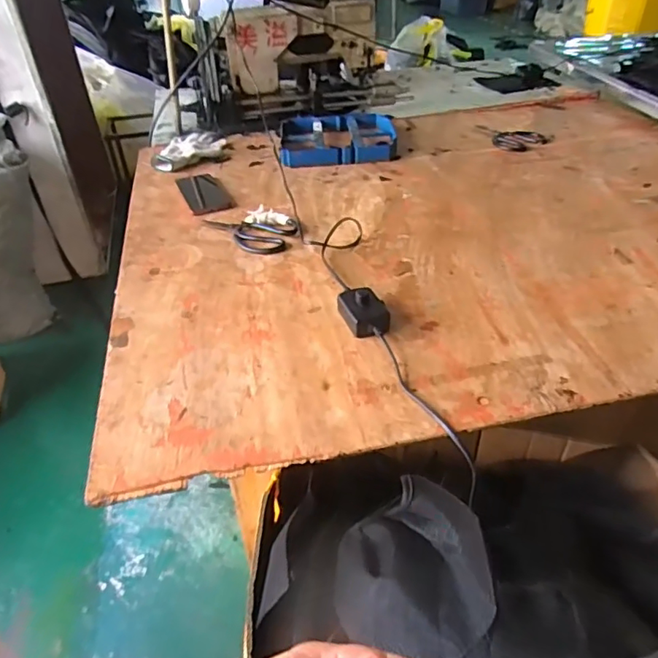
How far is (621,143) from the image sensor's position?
1.188m

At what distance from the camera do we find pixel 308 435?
1.854 feet

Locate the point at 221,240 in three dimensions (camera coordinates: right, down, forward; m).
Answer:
(-0.183, -0.151, 0.913)

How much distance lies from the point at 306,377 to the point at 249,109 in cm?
98.6

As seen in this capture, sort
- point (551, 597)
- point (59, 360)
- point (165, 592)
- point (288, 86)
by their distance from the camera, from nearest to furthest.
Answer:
point (551, 597)
point (165, 592)
point (288, 86)
point (59, 360)

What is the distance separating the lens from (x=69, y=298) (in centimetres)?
212.2

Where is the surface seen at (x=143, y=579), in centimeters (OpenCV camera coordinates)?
(-42.2, 56.9, 122.0)

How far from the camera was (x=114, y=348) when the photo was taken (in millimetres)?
700

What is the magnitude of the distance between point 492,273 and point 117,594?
1052 mm

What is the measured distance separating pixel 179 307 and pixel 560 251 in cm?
58.2

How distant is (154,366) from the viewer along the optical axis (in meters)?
0.664

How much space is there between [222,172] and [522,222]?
0.624 m

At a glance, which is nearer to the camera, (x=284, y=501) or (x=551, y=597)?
(x=551, y=597)

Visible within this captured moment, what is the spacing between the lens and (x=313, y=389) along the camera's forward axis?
0.618 metres

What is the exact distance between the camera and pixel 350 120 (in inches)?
51.97

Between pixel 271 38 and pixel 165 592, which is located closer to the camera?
pixel 165 592

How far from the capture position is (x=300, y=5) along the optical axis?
1.410m

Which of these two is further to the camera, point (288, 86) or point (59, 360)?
point (59, 360)

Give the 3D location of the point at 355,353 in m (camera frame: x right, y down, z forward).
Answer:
(0.033, 0.030, 0.663)

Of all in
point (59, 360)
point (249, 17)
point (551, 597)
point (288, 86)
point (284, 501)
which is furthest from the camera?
point (59, 360)

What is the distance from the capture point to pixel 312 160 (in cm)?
116.0

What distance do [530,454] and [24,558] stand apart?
1.205 meters

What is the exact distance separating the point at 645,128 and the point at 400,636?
1.289 m
